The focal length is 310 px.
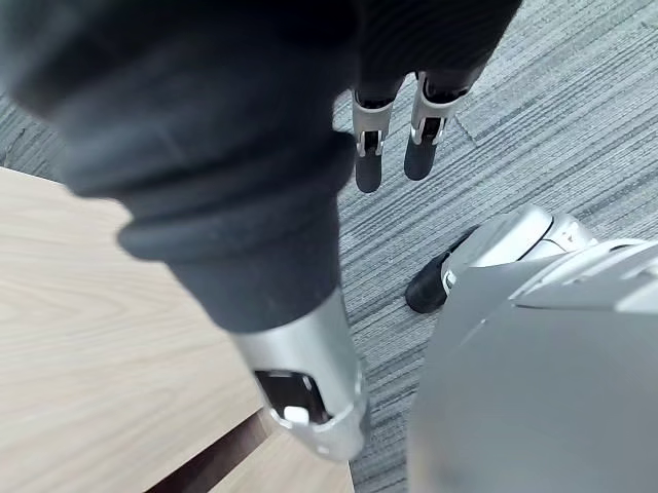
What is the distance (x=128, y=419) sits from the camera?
1.124 ft

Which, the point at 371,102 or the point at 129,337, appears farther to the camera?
the point at 129,337

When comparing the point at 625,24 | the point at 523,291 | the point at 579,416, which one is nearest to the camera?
the point at 579,416

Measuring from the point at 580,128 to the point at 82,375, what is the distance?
0.769 metres

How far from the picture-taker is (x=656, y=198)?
1.522ft

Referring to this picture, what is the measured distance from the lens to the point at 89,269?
0.401 m

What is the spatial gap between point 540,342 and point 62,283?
452 mm

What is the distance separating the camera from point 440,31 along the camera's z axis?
75 millimetres

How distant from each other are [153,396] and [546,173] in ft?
2.193

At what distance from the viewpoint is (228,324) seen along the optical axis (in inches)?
2.49

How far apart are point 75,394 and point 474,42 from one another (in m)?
0.415

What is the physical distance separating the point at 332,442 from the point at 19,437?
321 mm

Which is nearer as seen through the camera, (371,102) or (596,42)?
(371,102)

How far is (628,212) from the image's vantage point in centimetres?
47.3

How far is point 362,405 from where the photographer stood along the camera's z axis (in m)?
0.085

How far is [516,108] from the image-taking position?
0.528 metres

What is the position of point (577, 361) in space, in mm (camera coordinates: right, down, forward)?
(85, 34, 102)

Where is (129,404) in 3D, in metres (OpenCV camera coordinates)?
(-0.217, 0.166, 0.353)

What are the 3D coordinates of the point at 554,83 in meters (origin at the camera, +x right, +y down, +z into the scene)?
(0.391, -0.292, 0.513)

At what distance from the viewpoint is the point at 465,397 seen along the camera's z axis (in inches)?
5.49

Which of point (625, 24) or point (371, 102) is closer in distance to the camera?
point (371, 102)

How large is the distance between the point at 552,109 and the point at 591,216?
187 millimetres

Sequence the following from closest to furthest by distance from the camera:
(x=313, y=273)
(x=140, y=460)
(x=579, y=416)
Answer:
(x=313, y=273) < (x=579, y=416) < (x=140, y=460)
